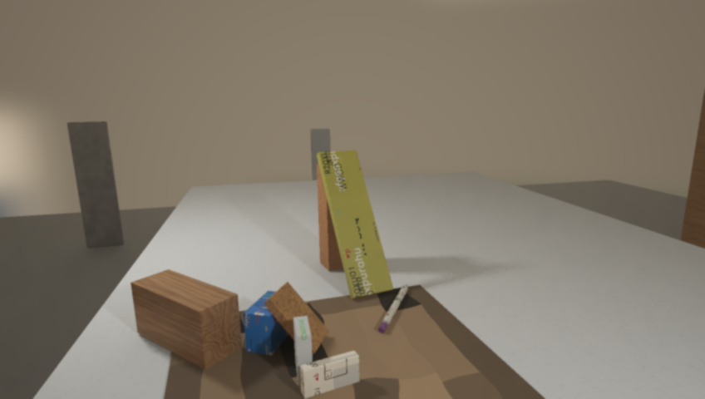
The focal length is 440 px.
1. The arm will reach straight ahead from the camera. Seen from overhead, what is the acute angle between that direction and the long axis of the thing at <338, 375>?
Around 65 degrees.
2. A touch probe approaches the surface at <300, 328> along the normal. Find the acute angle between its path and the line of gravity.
Around 1 degree.
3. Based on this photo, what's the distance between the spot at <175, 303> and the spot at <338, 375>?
Around 18.6 cm.
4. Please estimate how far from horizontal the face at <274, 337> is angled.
Around 90 degrees.
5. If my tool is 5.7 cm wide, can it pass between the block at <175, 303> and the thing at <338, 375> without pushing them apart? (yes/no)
Yes.
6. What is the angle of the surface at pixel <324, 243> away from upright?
Around 0 degrees.
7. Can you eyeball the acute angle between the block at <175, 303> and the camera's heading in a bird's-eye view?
Around 54 degrees.
